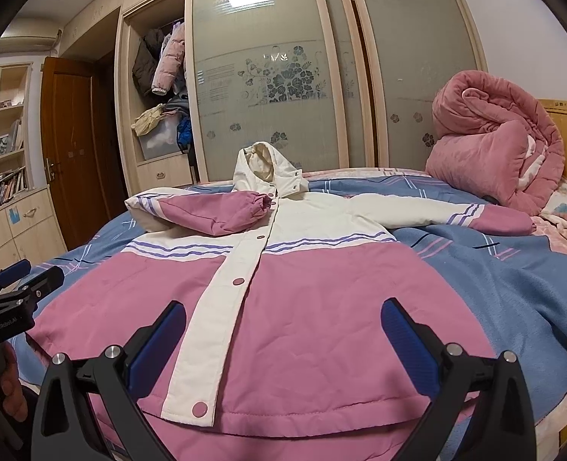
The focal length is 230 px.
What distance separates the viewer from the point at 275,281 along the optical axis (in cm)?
27.3

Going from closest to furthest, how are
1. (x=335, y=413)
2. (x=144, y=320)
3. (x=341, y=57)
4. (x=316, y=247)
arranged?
(x=335, y=413) → (x=144, y=320) → (x=316, y=247) → (x=341, y=57)

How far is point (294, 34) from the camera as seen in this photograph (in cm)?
91.1

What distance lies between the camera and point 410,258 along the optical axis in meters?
0.279

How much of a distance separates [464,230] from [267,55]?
1.204 meters

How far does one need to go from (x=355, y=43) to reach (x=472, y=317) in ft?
4.425

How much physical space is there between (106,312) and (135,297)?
4.8cm

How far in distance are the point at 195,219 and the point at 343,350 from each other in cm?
38.8

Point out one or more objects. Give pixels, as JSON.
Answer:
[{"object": "rolled pink quilt", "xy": [496, 139]}]

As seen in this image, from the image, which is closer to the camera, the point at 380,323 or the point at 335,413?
the point at 335,413

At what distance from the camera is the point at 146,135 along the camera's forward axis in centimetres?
126.3

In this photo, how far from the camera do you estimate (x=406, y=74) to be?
92.0cm

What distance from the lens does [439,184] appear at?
2.371 ft

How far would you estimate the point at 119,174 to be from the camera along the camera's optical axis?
6.732 ft

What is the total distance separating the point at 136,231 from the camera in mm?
548

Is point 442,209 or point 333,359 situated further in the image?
point 442,209

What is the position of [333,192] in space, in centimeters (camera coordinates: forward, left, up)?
(66.2, -14.6, 11.2)

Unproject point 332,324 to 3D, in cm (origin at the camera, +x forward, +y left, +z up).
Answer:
(19.6, -4.4, -8.6)
